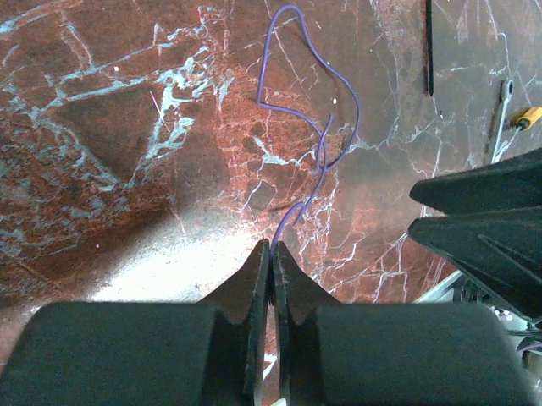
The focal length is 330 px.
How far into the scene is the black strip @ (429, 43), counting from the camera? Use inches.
11.4

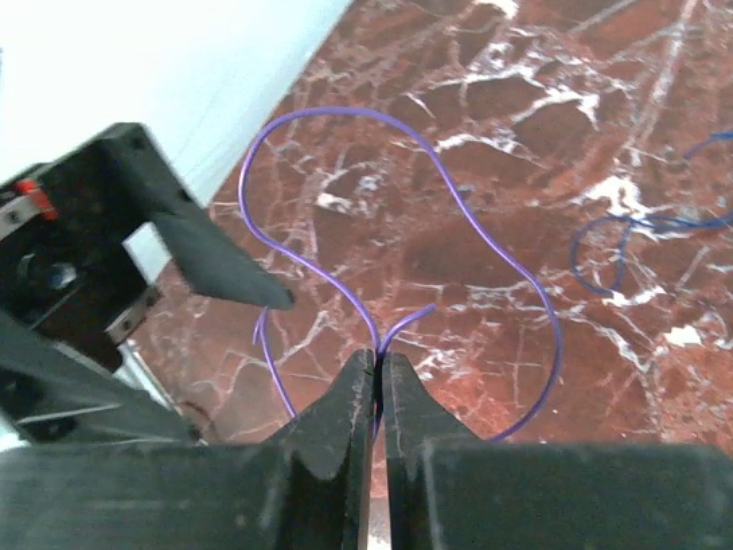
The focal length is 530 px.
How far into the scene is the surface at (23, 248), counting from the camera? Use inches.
9.5

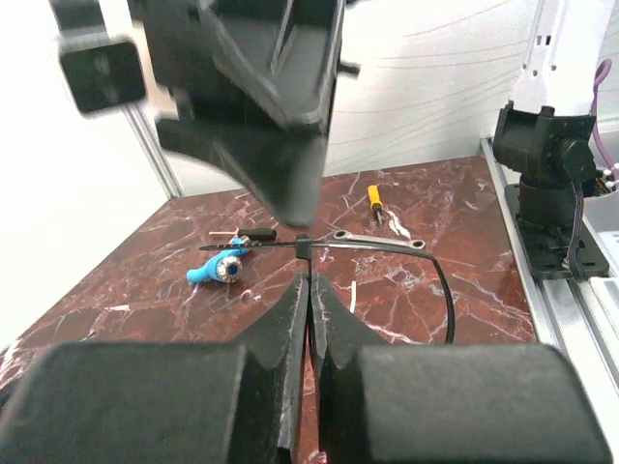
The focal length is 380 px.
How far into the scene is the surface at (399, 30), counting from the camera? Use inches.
25.5

